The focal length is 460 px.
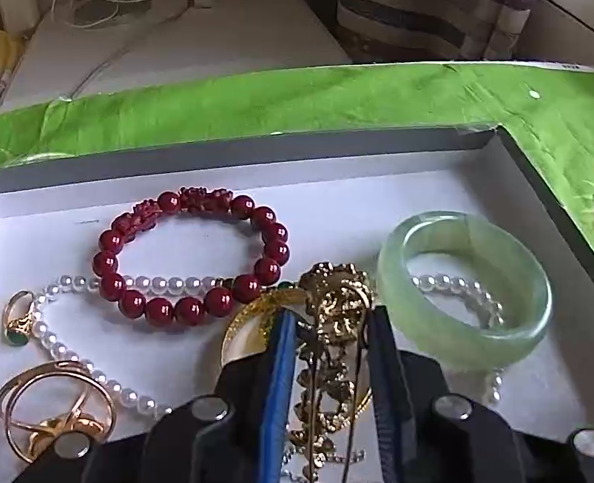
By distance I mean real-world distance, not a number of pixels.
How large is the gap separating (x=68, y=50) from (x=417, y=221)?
2.181ft

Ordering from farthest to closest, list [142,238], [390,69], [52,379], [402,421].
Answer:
1. [390,69]
2. [142,238]
3. [52,379]
4. [402,421]

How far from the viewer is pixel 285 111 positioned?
279mm

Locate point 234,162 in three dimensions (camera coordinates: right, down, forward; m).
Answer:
(-0.031, -0.038, 0.219)

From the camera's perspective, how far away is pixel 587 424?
0.154 meters

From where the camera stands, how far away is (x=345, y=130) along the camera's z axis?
22.1 cm

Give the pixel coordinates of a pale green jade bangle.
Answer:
(464, 287)

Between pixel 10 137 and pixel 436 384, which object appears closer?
pixel 436 384

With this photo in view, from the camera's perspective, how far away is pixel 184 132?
0.261m

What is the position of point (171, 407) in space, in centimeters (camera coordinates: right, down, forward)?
(-4.6, 6.0, 15.3)

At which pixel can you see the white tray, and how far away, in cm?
[202, 176], 21.9 cm

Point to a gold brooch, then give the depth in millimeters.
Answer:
(334, 316), 133 millimeters

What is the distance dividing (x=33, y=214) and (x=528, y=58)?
1.869 ft

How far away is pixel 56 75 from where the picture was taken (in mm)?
566

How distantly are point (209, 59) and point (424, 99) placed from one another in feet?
1.316

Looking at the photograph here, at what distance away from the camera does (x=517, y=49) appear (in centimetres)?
51.7

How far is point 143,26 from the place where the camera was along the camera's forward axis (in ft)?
2.189

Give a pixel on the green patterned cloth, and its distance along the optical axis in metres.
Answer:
[260, 102], 0.284 metres

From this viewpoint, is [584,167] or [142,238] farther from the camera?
[584,167]

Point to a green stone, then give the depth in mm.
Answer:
(18,316), 170 mm

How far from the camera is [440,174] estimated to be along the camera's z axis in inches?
9.65

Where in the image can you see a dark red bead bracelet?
[194, 257]

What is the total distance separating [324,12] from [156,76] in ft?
1.625
